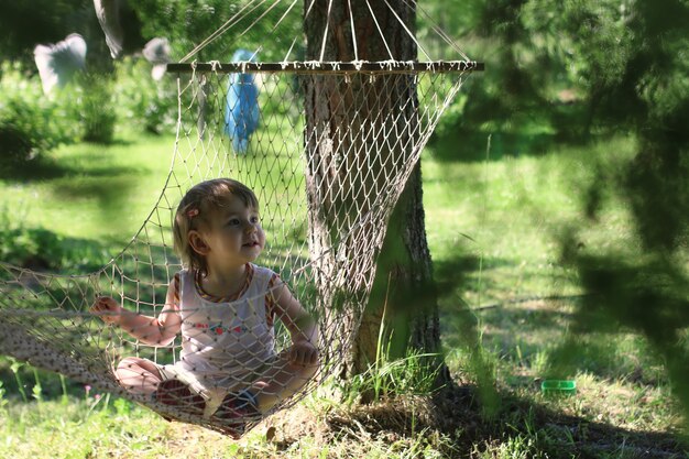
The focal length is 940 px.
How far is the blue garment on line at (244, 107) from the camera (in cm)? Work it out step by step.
Opposite edges: (242, 49), (242, 153)
True span ≈ 29.4 cm
Apparent span = 153 - 49 = 104 px
Distance = focal length × true span / apparent span = 940 × 29.4 / 104 = 265.7 cm
